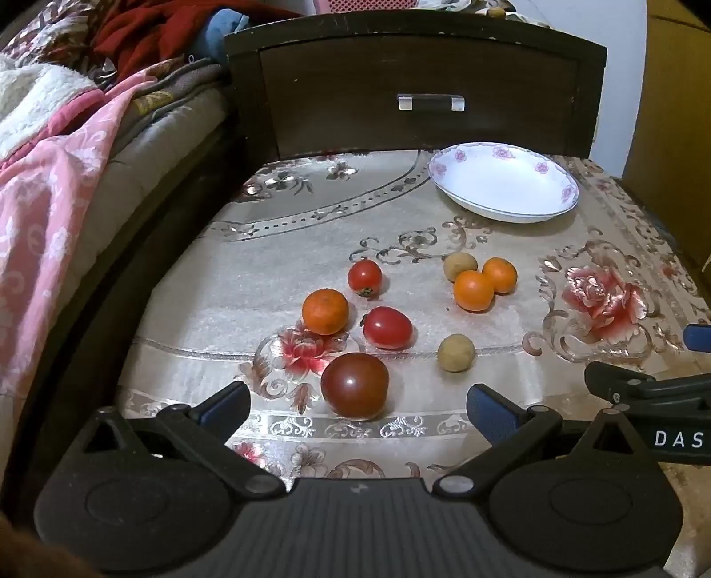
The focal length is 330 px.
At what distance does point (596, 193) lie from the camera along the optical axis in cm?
34.6

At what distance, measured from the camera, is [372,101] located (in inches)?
15.00

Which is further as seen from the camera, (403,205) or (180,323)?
(403,205)

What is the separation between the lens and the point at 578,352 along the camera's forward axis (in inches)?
8.31

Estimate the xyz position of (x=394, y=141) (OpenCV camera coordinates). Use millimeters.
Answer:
(52, -234, 424)

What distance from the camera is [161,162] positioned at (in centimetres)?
26.9

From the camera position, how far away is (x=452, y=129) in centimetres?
40.2

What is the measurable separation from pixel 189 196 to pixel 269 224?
10.5cm

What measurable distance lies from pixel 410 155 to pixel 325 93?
0.146 m

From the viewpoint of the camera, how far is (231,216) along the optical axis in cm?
35.8

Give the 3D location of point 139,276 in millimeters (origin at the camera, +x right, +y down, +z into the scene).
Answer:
(-193, -27, 246)

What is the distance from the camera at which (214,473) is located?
0.204 ft

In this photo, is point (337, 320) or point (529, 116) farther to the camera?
point (529, 116)

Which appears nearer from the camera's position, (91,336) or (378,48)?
(91,336)

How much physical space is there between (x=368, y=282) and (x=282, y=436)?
13.1 cm

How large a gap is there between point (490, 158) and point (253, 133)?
1.096 ft

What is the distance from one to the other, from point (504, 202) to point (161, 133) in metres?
0.379

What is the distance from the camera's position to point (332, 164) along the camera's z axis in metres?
0.425

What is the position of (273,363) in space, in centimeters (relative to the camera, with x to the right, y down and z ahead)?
(-6.1, 4.0, 23.3)

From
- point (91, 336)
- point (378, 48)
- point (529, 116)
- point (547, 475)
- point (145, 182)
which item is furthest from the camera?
point (529, 116)

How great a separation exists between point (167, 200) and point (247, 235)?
0.327 feet

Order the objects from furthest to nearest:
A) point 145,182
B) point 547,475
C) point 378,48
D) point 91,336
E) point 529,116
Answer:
point 529,116, point 378,48, point 145,182, point 91,336, point 547,475

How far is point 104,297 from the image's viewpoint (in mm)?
206
